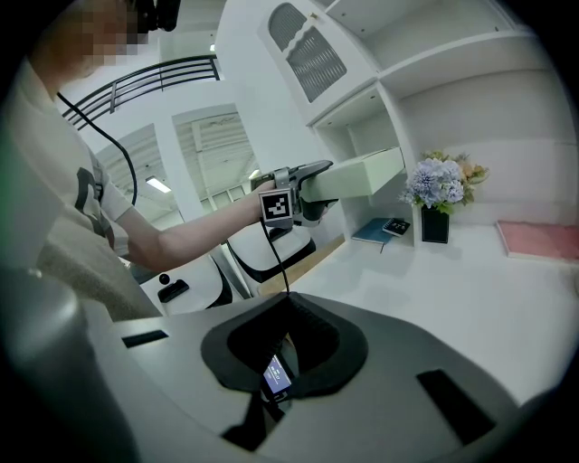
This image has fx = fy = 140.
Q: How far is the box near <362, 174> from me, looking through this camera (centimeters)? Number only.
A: 19.7
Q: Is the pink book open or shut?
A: The pink book is shut.
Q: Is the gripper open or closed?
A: Closed on a pale green box
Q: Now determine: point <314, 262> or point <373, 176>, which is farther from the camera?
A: point <314, 262>
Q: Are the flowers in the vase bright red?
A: No, the flowers are mostly pale blue.
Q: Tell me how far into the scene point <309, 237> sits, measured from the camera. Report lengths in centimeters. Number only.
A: 90.0
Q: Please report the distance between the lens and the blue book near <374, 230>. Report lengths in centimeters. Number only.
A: 49.6
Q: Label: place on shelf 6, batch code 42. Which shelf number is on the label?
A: The label says shelf 6.
